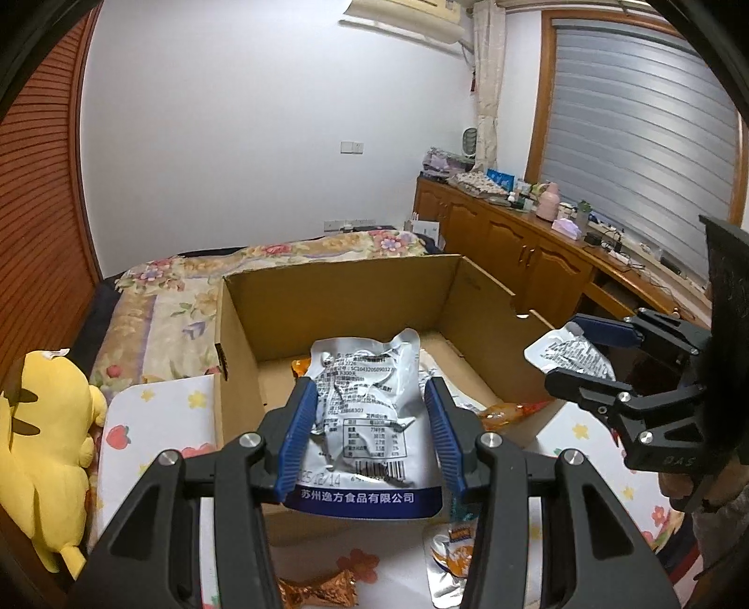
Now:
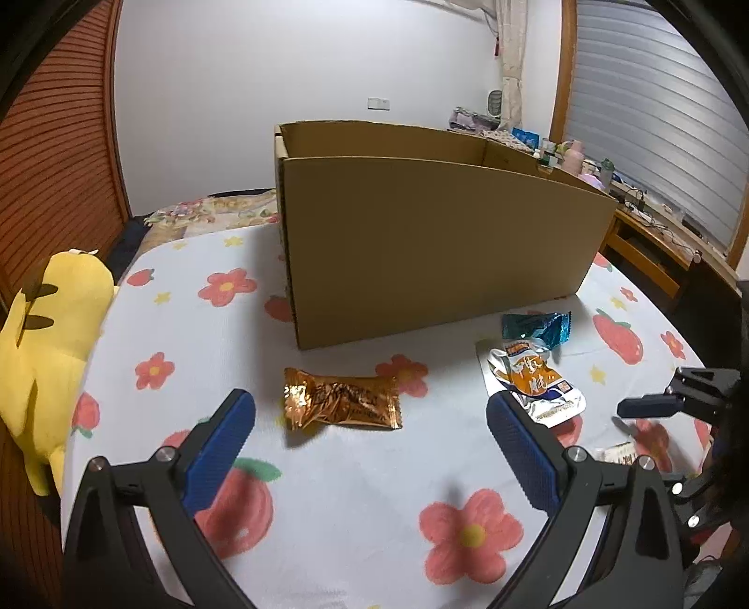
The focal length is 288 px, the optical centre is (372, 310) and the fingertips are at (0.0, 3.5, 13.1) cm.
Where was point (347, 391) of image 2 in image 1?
[315, 593]
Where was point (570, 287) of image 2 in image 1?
[530, 435]
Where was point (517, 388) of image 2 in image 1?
[451, 571]
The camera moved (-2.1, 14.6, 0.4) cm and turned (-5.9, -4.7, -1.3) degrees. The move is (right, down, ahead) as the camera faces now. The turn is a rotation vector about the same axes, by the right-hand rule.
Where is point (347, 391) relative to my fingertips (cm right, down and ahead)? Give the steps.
Match in image 1: (315, 593)
Lens distortion: too large to triangulate
Depth ≈ 14.6 cm
Right of the camera = (x - centre x) · depth / focal length = (347 - 372) · 14.6 / 288 = -1.3 cm
Down from the camera = (y - centre y) · depth / focal length = (391 - 310) · 14.6 / 288 = 4.1 cm
Offset = (right, down, depth) - fingertips = (-1.3, 4.1, 14.6) - (0.0, 3.5, 13.1) = (-1.3, 0.6, 1.5) cm
Would closing now pinch that exact spot? maybe
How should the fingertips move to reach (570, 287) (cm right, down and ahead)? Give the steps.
Match in image 1: (530, 435)
Lens distortion: too large to triangulate
Depth ≈ 25.4 cm
Right of the camera ≈ 21.2 cm
Down from the camera ≈ -2.5 cm
Offset = (right, down, depth) - fingertips = (21.2, -2.5, 25.4) - (0.0, 3.5, 13.1) = (21.2, -6.0, 12.3) cm
Would closing now pinch that exact spot? no
